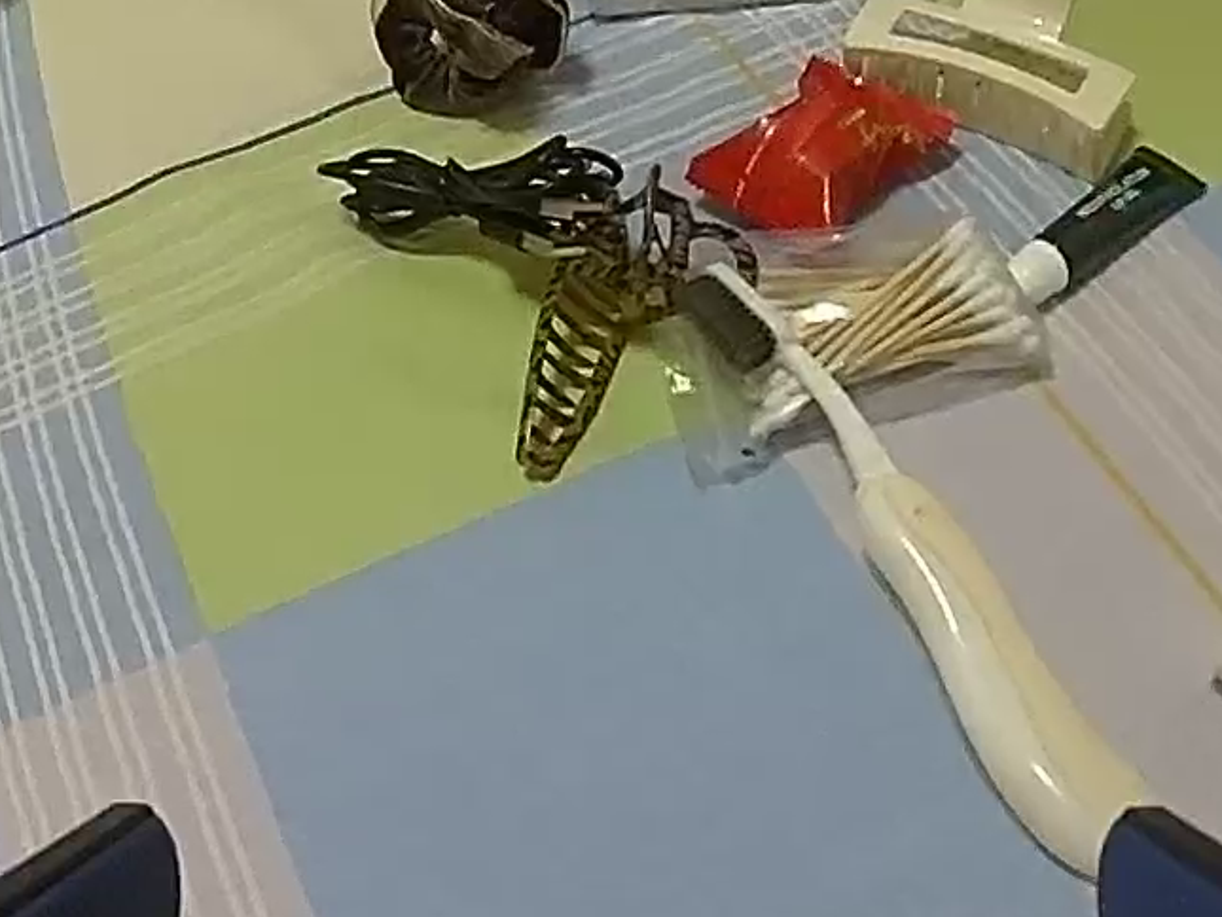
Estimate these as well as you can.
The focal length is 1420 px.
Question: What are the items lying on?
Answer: A colourful checked cloth

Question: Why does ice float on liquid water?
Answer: Ice floats because it is less dense than liquid water.

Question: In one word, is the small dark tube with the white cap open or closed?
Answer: Closed

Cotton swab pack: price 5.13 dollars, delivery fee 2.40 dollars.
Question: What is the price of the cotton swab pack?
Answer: The cotton swab pack costs 5.13 dollars.

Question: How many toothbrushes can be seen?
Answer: There is one toothbrush.

